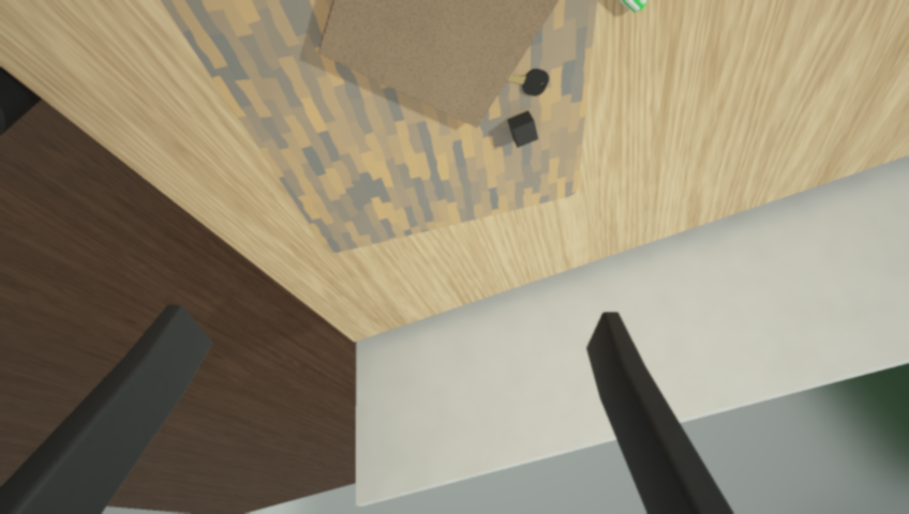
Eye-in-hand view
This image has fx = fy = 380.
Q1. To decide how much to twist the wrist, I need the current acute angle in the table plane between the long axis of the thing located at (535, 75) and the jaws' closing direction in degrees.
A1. 16 degrees

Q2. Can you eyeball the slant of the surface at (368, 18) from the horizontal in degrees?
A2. 0 degrees

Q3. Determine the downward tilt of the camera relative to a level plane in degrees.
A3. 40 degrees

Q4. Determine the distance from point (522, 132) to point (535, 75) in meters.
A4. 0.059 m

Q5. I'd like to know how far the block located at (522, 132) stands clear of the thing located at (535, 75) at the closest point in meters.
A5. 0.018 m

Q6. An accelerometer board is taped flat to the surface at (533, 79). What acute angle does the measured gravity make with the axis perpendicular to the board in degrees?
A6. 1 degree

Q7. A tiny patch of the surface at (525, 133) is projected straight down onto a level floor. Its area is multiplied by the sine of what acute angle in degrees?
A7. 89 degrees

